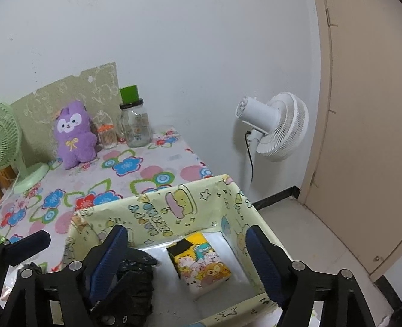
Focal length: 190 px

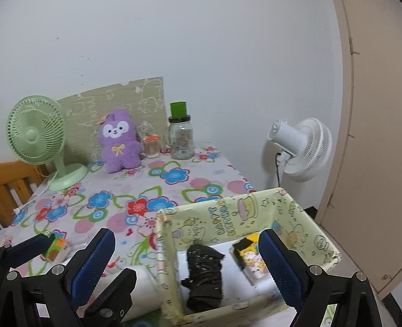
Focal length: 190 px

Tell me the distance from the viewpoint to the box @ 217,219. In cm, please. 25.5
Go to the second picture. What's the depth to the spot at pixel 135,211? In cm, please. 38.0
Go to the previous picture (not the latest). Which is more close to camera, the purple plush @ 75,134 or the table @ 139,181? table
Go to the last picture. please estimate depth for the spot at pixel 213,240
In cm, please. 26.8
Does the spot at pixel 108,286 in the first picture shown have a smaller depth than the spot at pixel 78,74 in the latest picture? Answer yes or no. yes
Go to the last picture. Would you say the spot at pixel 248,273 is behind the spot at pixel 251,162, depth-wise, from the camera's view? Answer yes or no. no
